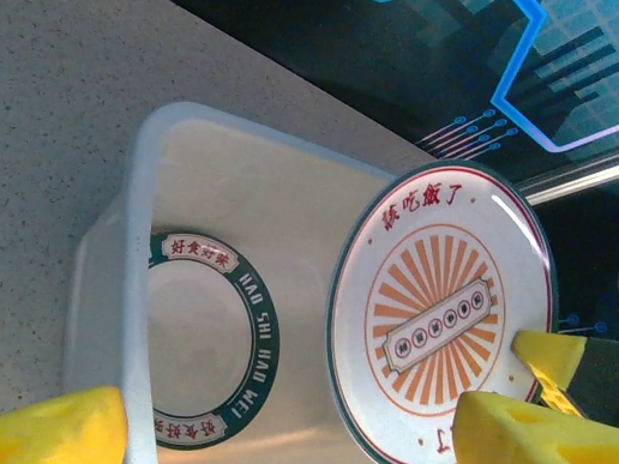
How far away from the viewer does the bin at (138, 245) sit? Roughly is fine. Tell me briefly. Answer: Estimated at 22 centimeters.
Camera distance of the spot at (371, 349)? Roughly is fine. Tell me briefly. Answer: Close to 24 centimeters.
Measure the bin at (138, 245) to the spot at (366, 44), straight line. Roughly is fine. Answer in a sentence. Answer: My estimate is 48 centimeters.
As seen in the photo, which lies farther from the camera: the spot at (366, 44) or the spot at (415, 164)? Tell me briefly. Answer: The spot at (415, 164), I'd say.
